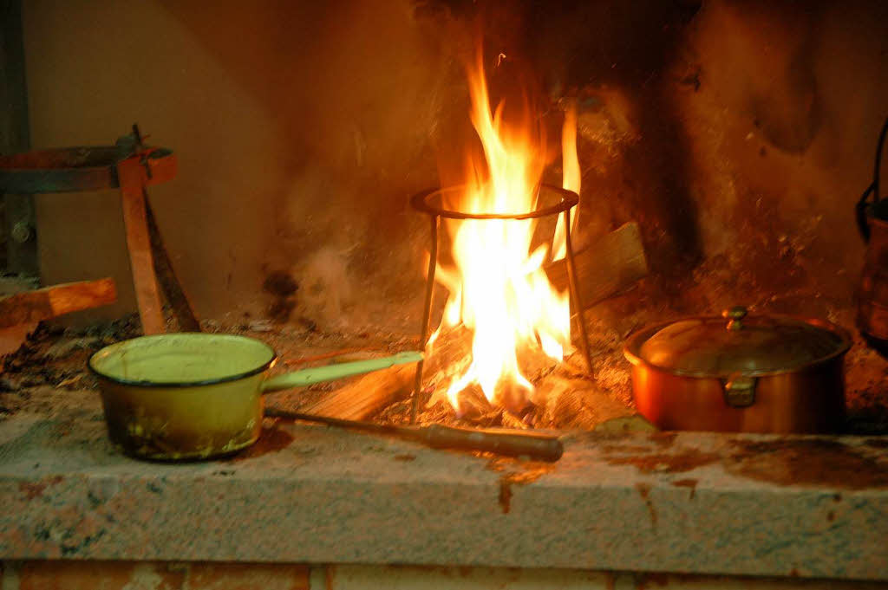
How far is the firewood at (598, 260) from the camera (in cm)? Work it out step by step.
Opposite edges: (549, 280), (639, 230)
True size ≈ 30.0 cm
Size in the image = √((639 - 549)² + (280 - 230)²) = 103 px
Focal length ≈ 1070 px
Depth = focal length · true size / size in the image = 1070 · 30.0 / 103 = 311.7 cm
